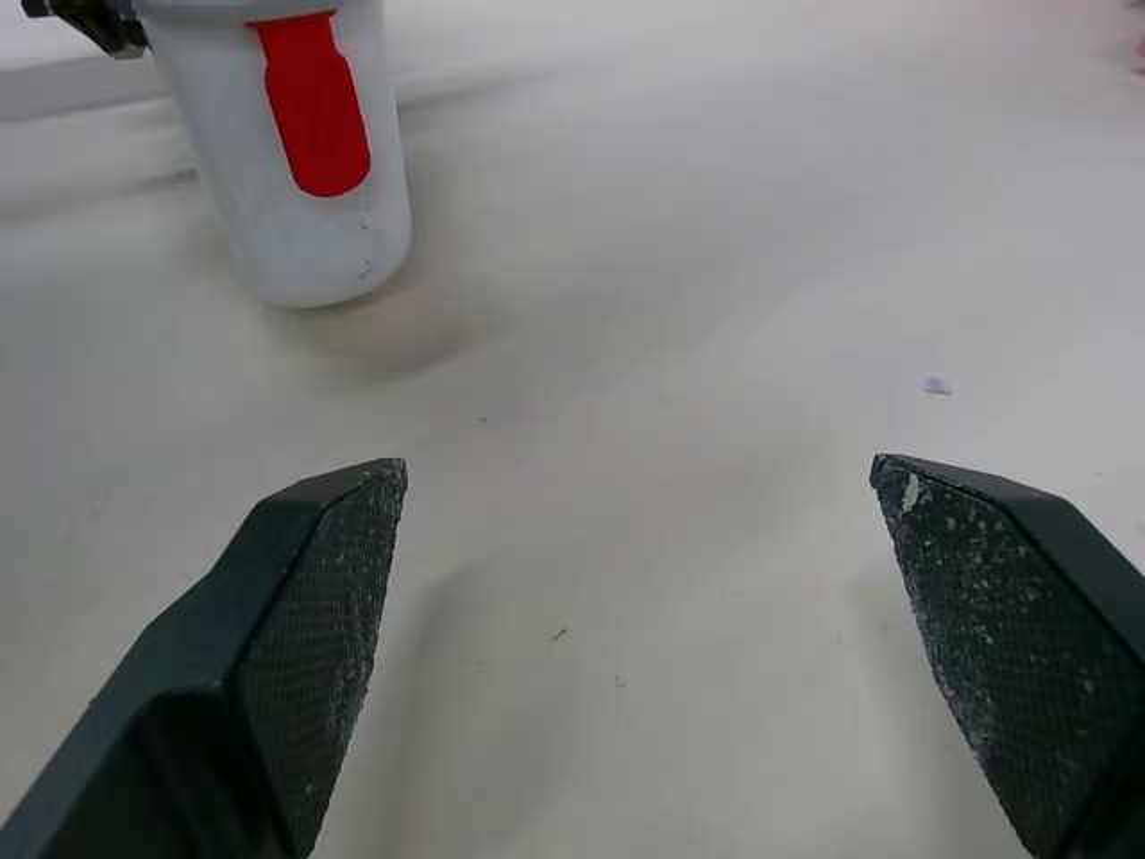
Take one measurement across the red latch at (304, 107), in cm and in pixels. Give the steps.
Actual span: about 1.9 cm
Endpoints: (273, 115), (357, 95)
Apparent span = sqrt((357 - 273)^2 + (115 - 95)^2) = 86 px
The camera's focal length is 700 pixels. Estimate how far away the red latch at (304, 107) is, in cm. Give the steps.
Depth = focal length * actual span / apparent span = 700 * 1.9 / 86 = 15.5 cm
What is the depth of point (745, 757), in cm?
10.5
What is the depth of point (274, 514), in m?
0.073
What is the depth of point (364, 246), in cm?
18.0
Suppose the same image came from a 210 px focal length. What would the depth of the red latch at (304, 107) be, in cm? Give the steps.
Depth = focal length * actual span / apparent span = 210 * 1.9 / 86 = 4.6 cm
